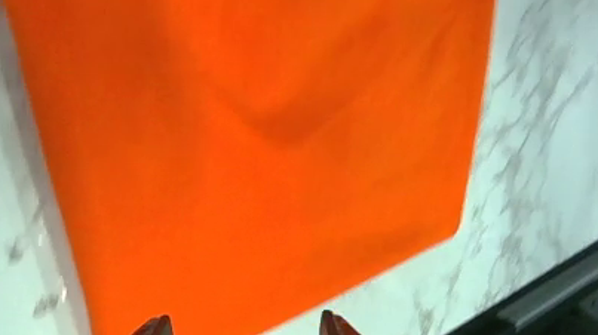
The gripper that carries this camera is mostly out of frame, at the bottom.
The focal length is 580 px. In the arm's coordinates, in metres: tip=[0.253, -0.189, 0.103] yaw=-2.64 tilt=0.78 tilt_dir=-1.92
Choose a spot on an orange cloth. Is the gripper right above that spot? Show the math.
Orange cloth: at (255, 67)
Spot straight below the gripper: (111, 237)
Error right in the image: about 0.061 m
Error up in the image: about 0.055 m
Image right, in the arm's axes = (cos(yaw), sin(yaw)) = (cos(-2.64), sin(-2.64)) = (-0.877, -0.481)
Image up, in the arm's axes = (-sin(yaw), cos(yaw)) = (0.481, -0.877)
Move = error right * image right + error up * image up = 0.061 * (-0.877, -0.481) + 0.055 * (0.481, -0.877) = (-0.027, -0.078) m
New position = tip + move = (0.253, -0.189) + (-0.027, -0.078) = (0.226, -0.267) m
Length of the move = sqrt((-0.027)^2 + (-0.078)^2) = 0.083 m
Lined up (within 0.02 m)? 0.083 >= 0.02, so no
